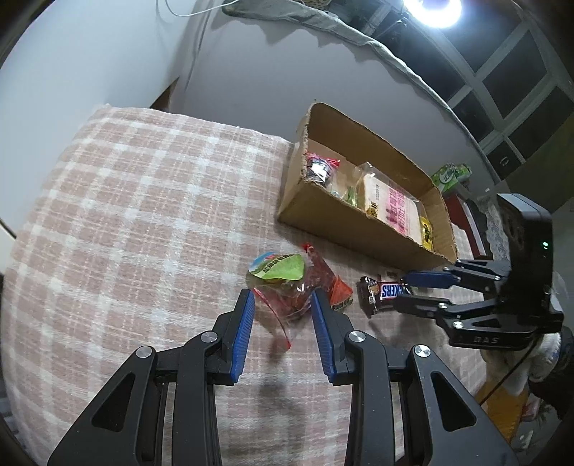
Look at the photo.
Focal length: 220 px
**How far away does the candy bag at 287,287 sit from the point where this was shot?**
16 cm

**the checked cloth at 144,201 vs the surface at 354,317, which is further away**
The surface at 354,317

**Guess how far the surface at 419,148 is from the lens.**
72 cm

